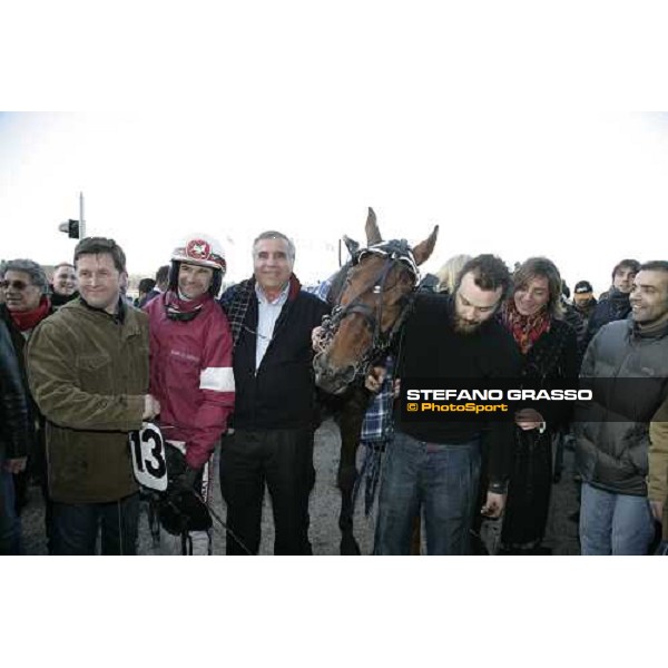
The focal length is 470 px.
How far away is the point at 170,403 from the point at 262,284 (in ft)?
2.48

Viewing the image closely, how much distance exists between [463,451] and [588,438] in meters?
0.71

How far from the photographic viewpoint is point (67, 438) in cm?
223

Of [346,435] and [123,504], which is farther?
[346,435]

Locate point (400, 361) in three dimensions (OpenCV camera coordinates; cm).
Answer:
(33, 14, 234)

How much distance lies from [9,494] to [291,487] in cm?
142

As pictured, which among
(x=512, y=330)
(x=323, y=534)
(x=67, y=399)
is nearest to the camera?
(x=67, y=399)

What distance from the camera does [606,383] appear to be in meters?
2.35

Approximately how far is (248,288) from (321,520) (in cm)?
214

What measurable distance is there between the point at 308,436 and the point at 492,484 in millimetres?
987

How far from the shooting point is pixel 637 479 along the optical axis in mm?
2248

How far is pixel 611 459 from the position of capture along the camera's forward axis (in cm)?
231

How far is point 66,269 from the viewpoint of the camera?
3717 mm

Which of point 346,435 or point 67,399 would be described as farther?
point 346,435

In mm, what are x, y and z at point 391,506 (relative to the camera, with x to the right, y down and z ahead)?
(279, 837, 2295)

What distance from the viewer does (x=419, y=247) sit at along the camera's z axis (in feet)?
8.21

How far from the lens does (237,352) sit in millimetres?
2439

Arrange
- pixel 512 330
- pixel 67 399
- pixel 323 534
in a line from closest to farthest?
pixel 67 399, pixel 512 330, pixel 323 534

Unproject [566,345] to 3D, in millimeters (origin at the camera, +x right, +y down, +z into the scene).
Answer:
(1220, 61, 2479)

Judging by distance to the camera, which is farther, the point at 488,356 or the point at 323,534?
the point at 323,534

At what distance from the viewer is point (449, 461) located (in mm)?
2193

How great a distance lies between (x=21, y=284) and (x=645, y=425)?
11.1 feet

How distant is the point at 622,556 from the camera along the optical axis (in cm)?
226
